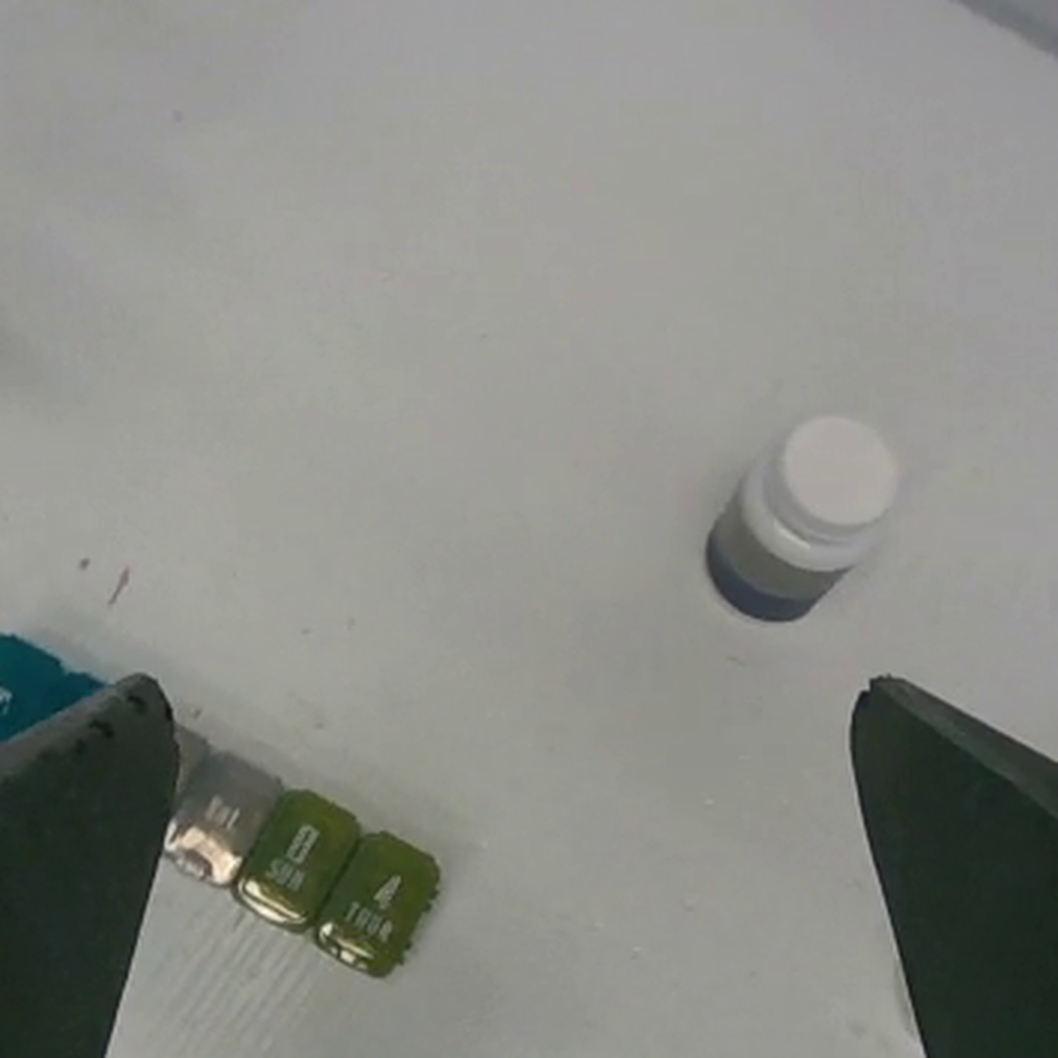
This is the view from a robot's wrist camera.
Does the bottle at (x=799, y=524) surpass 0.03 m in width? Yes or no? Yes.
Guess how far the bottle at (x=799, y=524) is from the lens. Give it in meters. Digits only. 0.374
